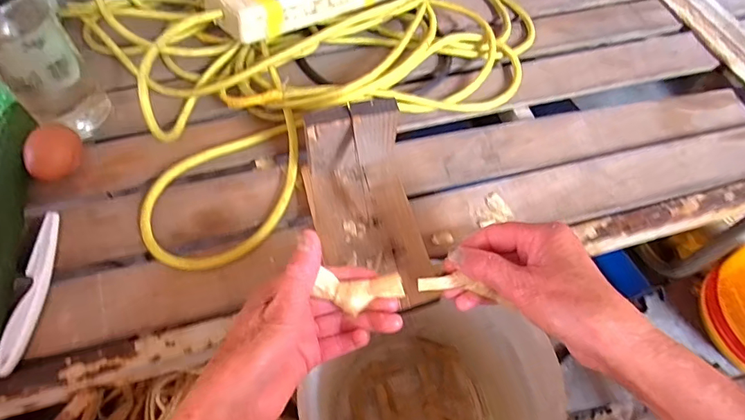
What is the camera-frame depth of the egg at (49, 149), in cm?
41.6
